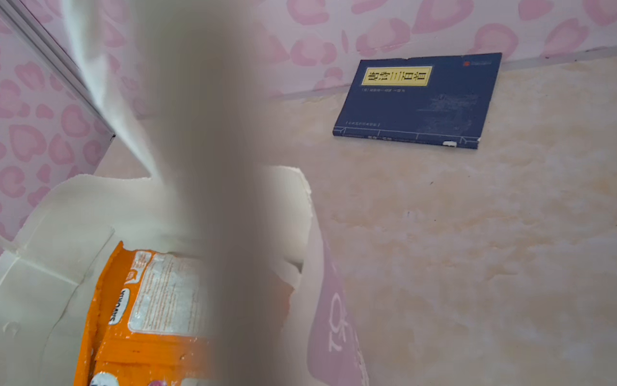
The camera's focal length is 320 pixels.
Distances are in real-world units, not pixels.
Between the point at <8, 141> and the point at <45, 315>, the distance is 617 millimetres.
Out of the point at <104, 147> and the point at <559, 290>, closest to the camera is the point at <559, 290>.
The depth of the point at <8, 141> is 564 millimetres.
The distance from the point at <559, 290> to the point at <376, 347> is 168 millimetres.
